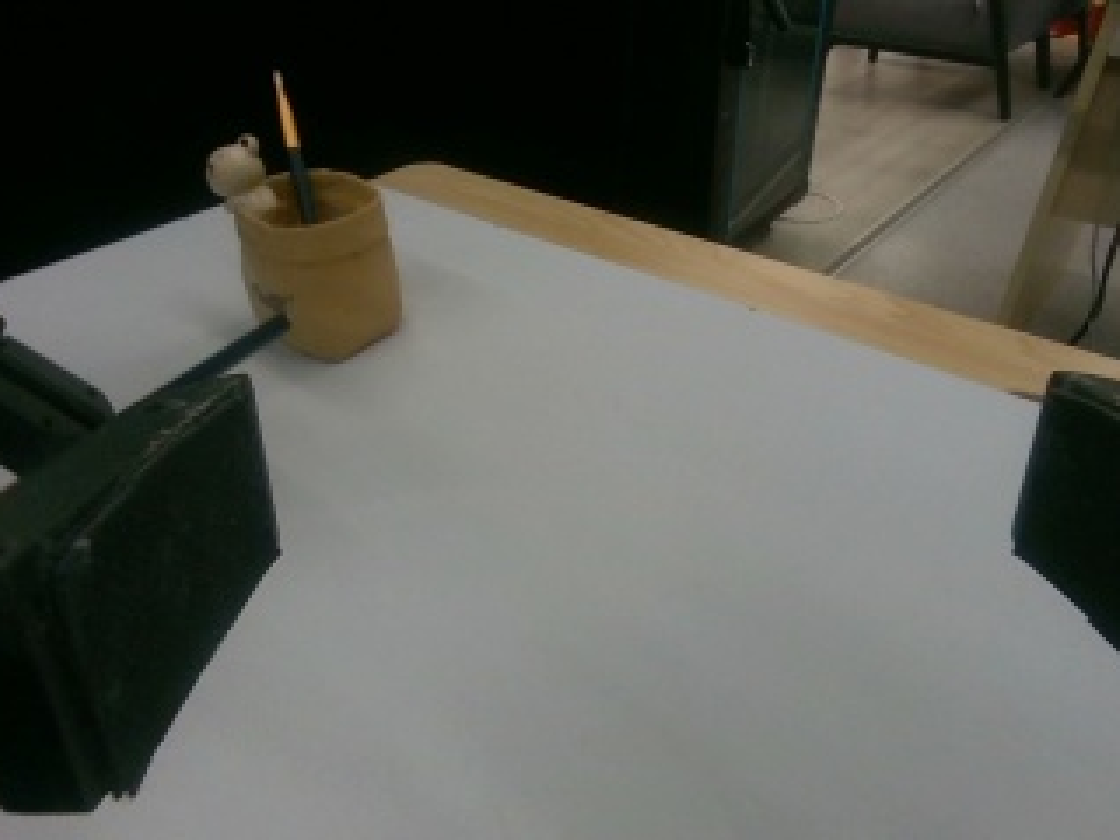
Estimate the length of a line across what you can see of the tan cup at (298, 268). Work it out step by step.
Physical size: about 7.3 cm
Opposite edges: (247, 277), (392, 254)
Size in the image = sqrt((392 - 247)^2 + (277 - 254)^2) = 147 px
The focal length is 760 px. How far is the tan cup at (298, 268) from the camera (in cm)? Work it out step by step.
Distance = focal length * physical size / size in the image = 760 * 7.3 / 147 = 37.7 cm
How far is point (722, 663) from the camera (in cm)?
25.4
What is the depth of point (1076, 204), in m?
1.352
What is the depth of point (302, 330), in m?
0.389
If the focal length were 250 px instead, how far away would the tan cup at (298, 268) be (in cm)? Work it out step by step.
Distance = focal length * physical size / size in the image = 250 * 7.3 / 147 = 12.4 cm
